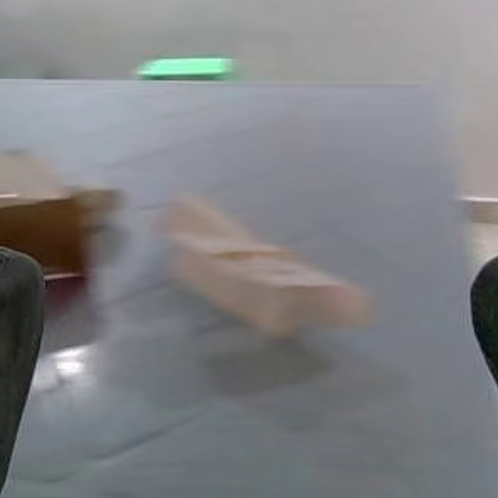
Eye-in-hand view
Judging by the image, how wide do you think the cardboard near (259, 280) is (centimeters)?
4.2 centimetres
Tell me the actual length of the cardboard near (259, 280). (Unit: centimeters)
10.5 centimetres
camera to the cardboard near (259, 280) distance pls
(Unit: centimeters)
32.4 centimetres
